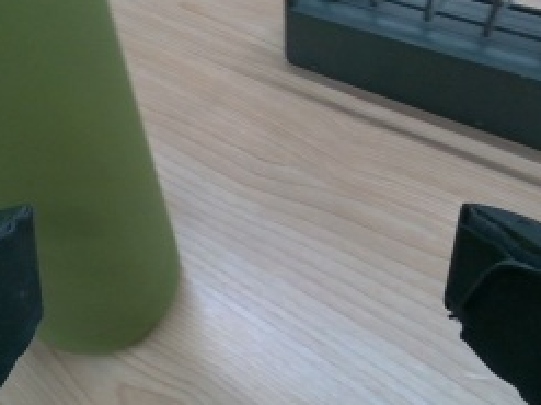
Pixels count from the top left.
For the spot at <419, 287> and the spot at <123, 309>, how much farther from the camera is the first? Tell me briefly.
Estimated 3.4cm.
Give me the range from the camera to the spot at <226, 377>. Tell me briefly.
Estimated at 18.1cm.
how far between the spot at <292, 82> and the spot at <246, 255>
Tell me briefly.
Around 12.2cm.
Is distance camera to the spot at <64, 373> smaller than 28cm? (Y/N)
Y
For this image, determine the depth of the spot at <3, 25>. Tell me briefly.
About 8.9cm.
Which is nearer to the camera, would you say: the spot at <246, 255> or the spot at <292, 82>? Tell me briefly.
The spot at <246, 255>, by the look of it.
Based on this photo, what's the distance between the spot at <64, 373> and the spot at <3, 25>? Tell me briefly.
Straight line: 14.2cm.
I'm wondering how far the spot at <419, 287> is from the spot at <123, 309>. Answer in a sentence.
They're about 11.9cm apart.
